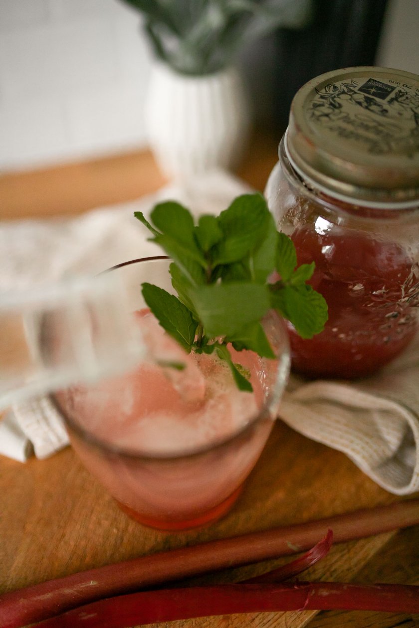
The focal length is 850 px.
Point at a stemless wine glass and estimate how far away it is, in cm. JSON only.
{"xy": [174, 419], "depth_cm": 35.0}
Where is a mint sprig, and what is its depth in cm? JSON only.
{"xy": [230, 280], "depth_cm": 32.1}
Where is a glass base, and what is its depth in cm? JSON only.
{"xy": [184, 522], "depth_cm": 37.6}
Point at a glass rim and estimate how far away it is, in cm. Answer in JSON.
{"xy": [181, 453], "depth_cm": 31.4}
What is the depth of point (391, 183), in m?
0.325
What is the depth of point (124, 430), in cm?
34.5
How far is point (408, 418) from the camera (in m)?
0.391
